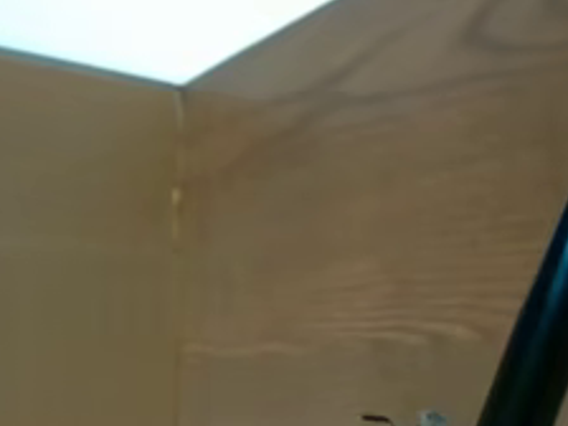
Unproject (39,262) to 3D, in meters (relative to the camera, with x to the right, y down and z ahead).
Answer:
(-0.271, 0.056, 0.985)

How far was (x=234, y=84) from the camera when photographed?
3.271 ft

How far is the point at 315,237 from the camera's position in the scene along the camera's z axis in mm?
833

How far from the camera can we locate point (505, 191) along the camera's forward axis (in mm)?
625

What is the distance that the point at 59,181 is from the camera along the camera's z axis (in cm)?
101.3

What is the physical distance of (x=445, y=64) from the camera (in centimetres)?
69.8

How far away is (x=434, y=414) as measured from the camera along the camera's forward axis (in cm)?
66.8

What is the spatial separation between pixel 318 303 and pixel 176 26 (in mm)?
351

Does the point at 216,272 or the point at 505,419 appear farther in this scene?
the point at 216,272

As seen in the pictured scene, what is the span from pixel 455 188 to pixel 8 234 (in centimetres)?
53.5

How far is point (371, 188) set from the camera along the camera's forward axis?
766mm

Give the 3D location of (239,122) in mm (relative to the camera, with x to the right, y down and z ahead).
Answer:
(-47, -105, 982)

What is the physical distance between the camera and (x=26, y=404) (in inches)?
37.52

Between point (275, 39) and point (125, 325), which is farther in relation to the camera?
point (125, 325)

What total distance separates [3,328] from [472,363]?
55.1 centimetres

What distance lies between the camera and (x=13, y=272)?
967 millimetres

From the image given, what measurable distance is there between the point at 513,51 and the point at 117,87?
585 mm

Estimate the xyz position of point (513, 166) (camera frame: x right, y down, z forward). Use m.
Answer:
(0.179, -0.037, 0.622)

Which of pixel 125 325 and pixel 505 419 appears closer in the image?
pixel 505 419

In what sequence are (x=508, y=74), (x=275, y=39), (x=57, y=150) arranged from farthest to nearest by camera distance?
1. (x=57, y=150)
2. (x=275, y=39)
3. (x=508, y=74)

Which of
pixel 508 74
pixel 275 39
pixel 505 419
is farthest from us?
pixel 275 39

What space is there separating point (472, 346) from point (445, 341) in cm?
3.3

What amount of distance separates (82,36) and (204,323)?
35.7 centimetres
